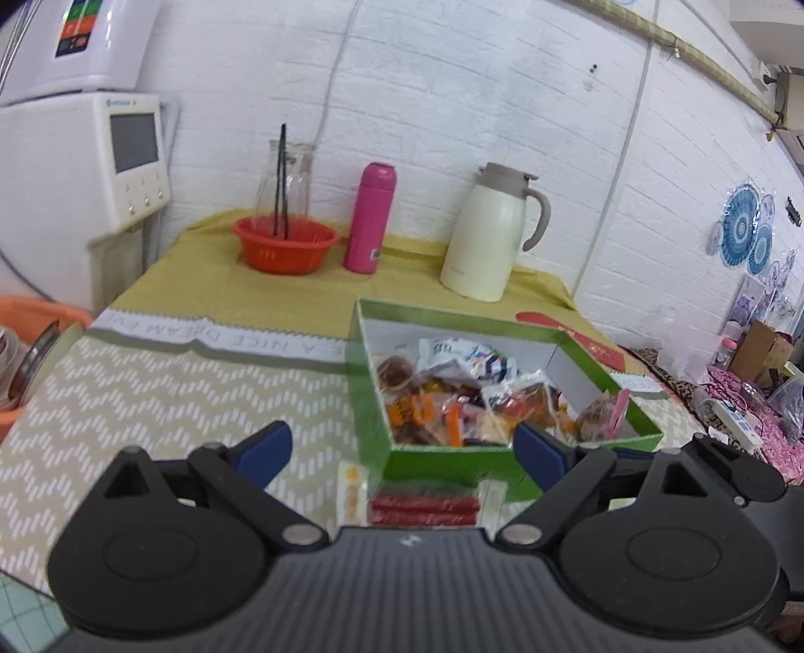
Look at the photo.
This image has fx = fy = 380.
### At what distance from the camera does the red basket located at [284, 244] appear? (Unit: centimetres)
51.0 cm

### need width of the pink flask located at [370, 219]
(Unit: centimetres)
6.3 cm

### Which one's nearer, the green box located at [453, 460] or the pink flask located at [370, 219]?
the green box

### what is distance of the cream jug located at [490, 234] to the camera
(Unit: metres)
0.649 m

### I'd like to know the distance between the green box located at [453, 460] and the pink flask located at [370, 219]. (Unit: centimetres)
49.4 cm

